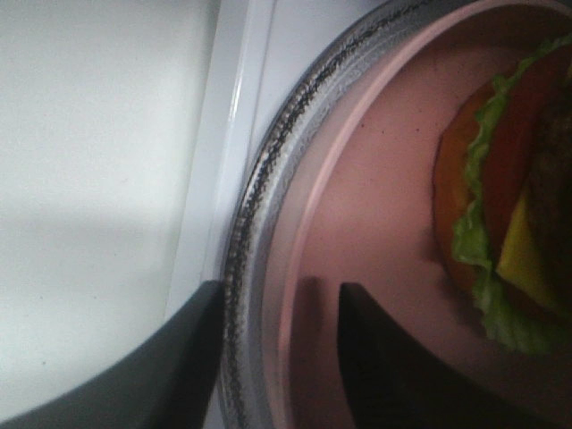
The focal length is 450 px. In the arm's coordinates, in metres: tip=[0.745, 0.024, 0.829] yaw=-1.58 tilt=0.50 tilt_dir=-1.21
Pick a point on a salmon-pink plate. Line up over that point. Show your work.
Salmon-pink plate: pixel (375, 223)
Spot straight below the gripper: (296, 340)
Gap right in the picture ≈ 0.052 m
Gap up in the picture ≈ 0.020 m
Picture right, in the arm's axes = (cos(yaw), sin(yaw)) = (cos(-1.58), sin(-1.58)) = (-0.009, -1.000)
Picture up, in the arm's axes = (-sin(yaw), cos(yaw)) = (1.000, -0.009)
Move = gap right × picture right + gap up × picture up = 0.052 × (-0.009, -1.000) + 0.020 × (1.000, -0.009) = (0.020, -0.052) m
Goal = tip + move = (0.745, 0.024) + (0.020, -0.052) = (0.765, -0.028) m
Distance to move = √(0.020² + (-0.052)²) = 0.056 m
Lined up before moving (within 0.02 m)? 0.056 ≥ 0.02, so no
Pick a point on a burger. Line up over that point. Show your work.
Burger: pixel (514, 189)
Spot straight below the gripper: (296, 340)
Gap right in the picture ≈ 0.072 m
Gap up in the picture ≈ 0.038 m
Picture right, in the arm's axes = (cos(yaw), sin(yaw)) = (cos(-1.58), sin(-1.58)) = (-0.009, -1.000)
Picture up, in the arm's axes = (-sin(yaw), cos(yaw)) = (1.000, -0.009)
Move = gap right × picture right + gap up × picture up = 0.072 × (-0.009, -1.000) + 0.038 × (1.000, -0.009) = (0.037, -0.072) m
Goal = tip + move = (0.745, 0.024) + (0.037, -0.072) = (0.782, -0.048) m
Distance to move = √(0.037² + (-0.072)²) = 0.081 m
Lined up before moving (within 0.02 m)? 0.081 ≥ 0.02, so no
